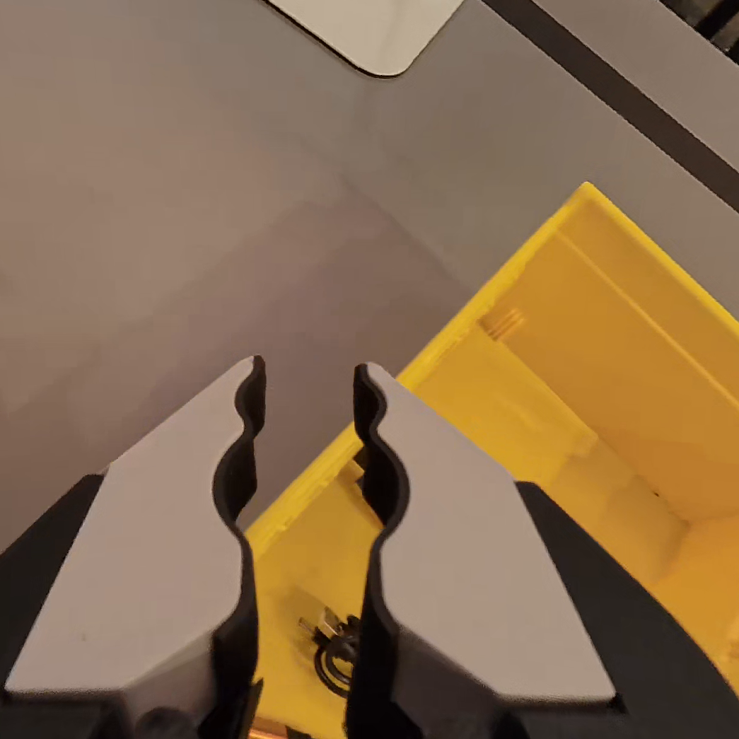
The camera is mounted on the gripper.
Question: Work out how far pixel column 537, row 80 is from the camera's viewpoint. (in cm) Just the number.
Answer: 49.5

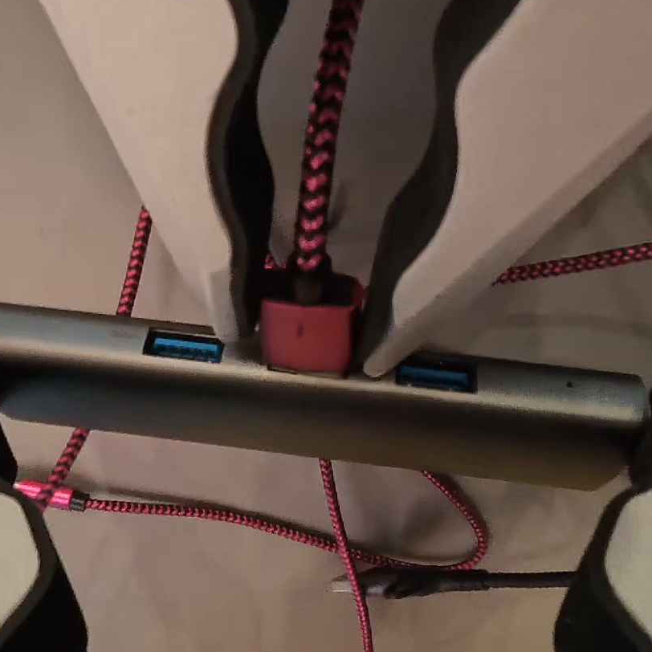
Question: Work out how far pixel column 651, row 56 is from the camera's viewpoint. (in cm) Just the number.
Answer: 5.5

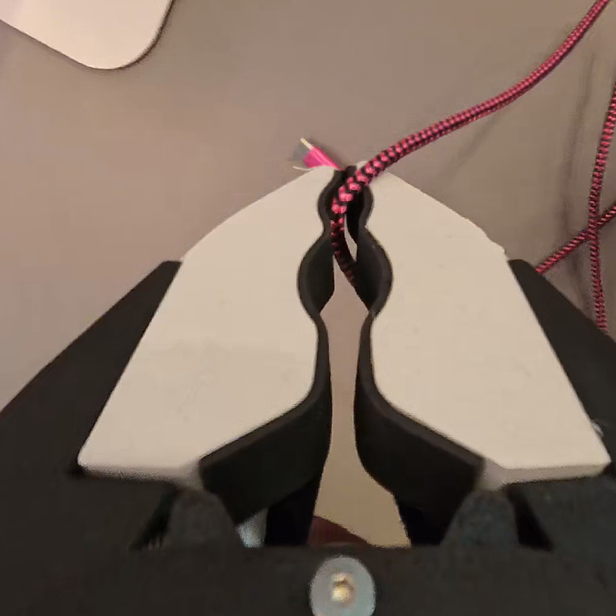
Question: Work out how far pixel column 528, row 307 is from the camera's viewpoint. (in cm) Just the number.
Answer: 8.3

